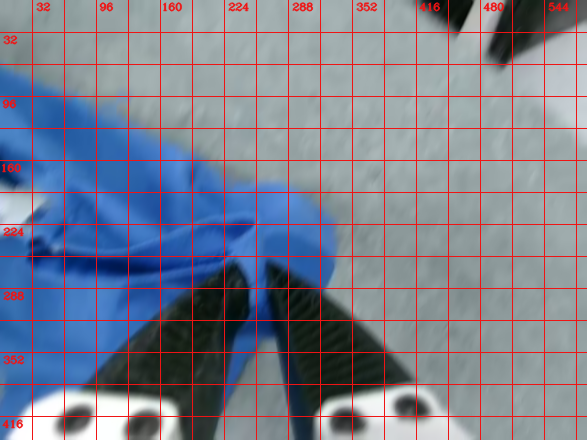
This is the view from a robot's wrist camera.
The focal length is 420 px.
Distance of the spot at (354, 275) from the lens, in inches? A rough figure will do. Relative to the camera, the spot at (354, 275) sits at a depth of 13 inches.
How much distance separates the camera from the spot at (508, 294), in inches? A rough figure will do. The depth of the spot at (508, 294) is 14 inches.
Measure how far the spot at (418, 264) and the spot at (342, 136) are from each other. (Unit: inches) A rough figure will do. Going straight from the spot at (418, 264) to the spot at (342, 136) covers 5 inches.
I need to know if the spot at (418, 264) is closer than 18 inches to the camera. yes
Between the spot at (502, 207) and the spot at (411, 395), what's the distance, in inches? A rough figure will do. In the real scene, the spot at (502, 207) and the spot at (411, 395) are separated by 13 inches, point to point.
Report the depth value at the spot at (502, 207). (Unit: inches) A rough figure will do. In this image, the depth of the spot at (502, 207) is roughly 14 inches.
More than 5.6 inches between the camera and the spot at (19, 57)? yes
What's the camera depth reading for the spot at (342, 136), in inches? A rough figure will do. From the lens, the spot at (342, 136) is about 13 inches away.
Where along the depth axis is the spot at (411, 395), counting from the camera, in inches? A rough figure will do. The distance from the camera to the spot at (411, 395) comes out to 3 inches.
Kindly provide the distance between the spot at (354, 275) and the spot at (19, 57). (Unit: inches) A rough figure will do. The distance of the spot at (354, 275) from the spot at (19, 57) is about 11 inches.
